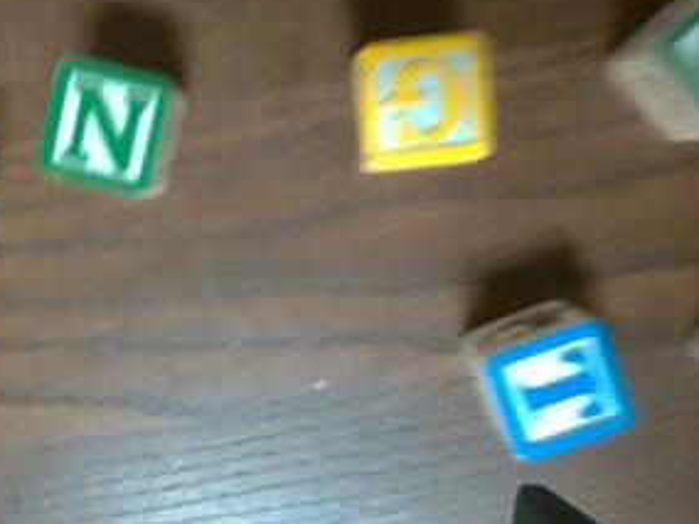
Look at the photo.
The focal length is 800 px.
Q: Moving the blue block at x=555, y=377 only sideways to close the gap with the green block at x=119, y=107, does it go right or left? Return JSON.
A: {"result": "left"}
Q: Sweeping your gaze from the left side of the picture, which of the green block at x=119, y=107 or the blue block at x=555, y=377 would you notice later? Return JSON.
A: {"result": "the blue block"}
